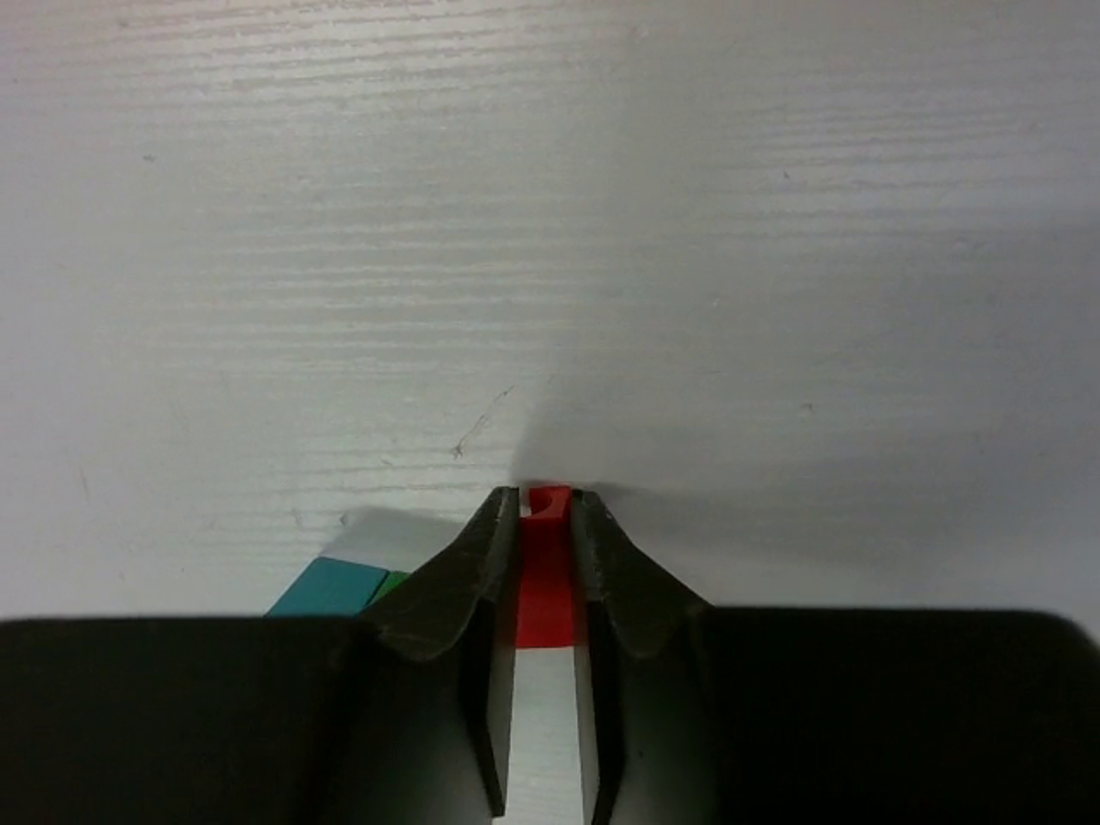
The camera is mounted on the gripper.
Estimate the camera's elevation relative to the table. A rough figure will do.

136 mm

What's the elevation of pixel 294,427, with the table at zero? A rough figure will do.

0 mm

